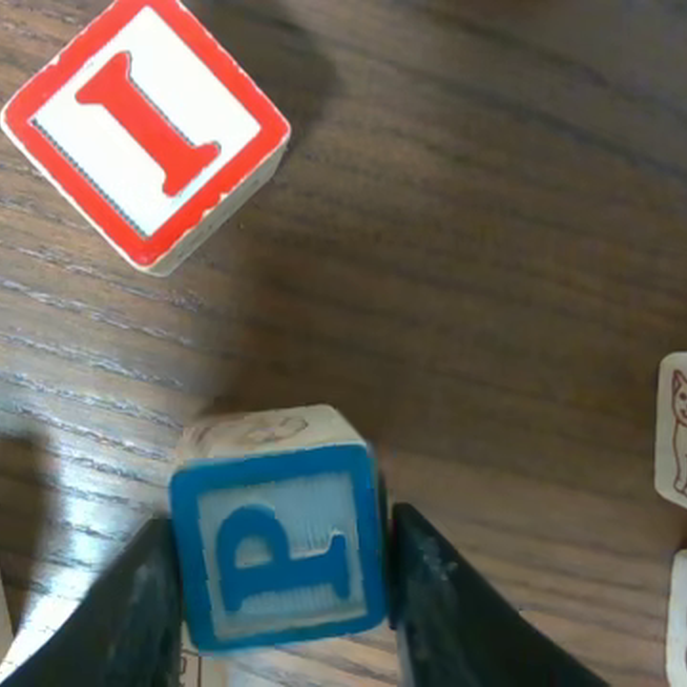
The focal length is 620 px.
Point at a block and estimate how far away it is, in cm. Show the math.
Pixel: (142, 121)
Endpoints: (70, 203), (228, 56)
Apparent size = √((228 - 70)² + (203 - 56)²) = 216 px
Actual size ≈ 2.9 cm
Depth = focal length × actual size / apparent size = 620 × 2.9 / 216 = 8.3 cm
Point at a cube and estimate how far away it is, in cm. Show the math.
Pixel: (271, 487)
Endpoints: (177, 539), (381, 513)
Apparent size = √((381 - 177)² + (539 - 513)²) = 206 px
Actual size ≈ 2.9 cm
Depth = focal length × actual size / apparent size = 620 × 2.9 / 206 = 8.7 cm
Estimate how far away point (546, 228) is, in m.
0.121
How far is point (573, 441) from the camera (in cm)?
12.5
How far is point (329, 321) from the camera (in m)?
0.119
